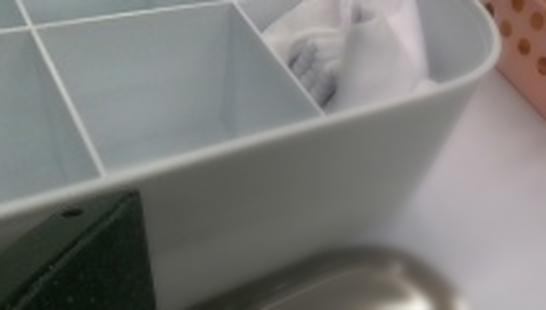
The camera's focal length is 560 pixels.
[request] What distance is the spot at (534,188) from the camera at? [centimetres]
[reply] 23.5 cm
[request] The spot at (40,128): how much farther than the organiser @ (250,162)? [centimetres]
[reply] 6.5 cm
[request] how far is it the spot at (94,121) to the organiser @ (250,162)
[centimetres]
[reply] 9.3 cm
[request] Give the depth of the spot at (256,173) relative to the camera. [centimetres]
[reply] 13.4 cm
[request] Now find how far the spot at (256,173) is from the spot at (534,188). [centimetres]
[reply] 15.7 cm
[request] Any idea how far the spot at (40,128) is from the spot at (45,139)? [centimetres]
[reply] 0.5 cm
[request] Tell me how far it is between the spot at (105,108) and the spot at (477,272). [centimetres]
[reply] 14.3 cm
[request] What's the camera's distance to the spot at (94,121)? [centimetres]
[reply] 20.3 cm
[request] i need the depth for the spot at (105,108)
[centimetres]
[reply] 20.1 cm
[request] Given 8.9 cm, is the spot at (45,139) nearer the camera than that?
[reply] no
